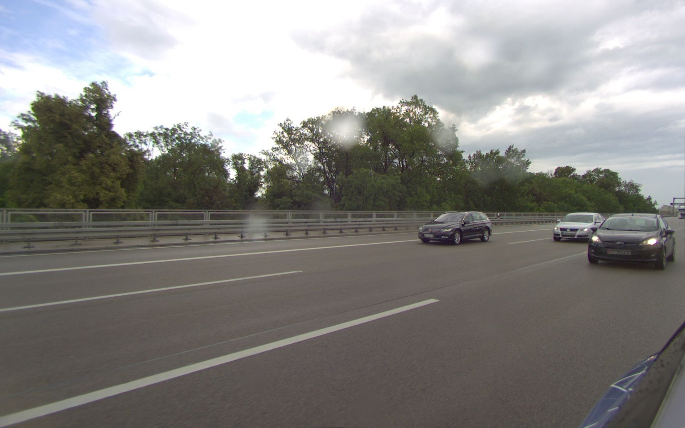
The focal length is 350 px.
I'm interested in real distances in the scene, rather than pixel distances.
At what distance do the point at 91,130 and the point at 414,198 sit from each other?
32131 mm

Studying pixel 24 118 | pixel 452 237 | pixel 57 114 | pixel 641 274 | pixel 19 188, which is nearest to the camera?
pixel 641 274

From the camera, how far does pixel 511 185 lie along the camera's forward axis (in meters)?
46.3

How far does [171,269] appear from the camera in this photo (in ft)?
28.2

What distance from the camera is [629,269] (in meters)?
9.01

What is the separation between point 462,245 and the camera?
1503 centimetres

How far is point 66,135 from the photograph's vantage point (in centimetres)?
3129

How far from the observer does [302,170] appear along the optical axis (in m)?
51.3

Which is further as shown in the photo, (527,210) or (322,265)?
(527,210)

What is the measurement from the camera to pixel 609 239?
9796 mm

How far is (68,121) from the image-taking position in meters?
28.9

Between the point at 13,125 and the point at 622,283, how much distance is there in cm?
6294

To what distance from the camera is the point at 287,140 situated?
4786 cm

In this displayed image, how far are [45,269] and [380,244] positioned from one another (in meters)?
11.1

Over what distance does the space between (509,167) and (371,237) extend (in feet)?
121

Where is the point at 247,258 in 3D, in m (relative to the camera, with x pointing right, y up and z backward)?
(-2.70, -1.40, -10.59)

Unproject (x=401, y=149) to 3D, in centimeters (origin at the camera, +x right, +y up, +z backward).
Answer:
(793, 715, -4397)

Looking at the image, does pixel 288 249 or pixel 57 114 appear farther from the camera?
pixel 57 114

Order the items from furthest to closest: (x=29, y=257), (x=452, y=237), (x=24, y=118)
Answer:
(x=24, y=118) > (x=452, y=237) > (x=29, y=257)

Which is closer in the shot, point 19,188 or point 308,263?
point 308,263

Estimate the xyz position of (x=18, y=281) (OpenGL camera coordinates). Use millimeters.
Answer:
(-6366, -1367, -7064)

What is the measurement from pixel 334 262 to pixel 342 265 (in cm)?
73

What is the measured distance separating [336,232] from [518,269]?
1285 cm
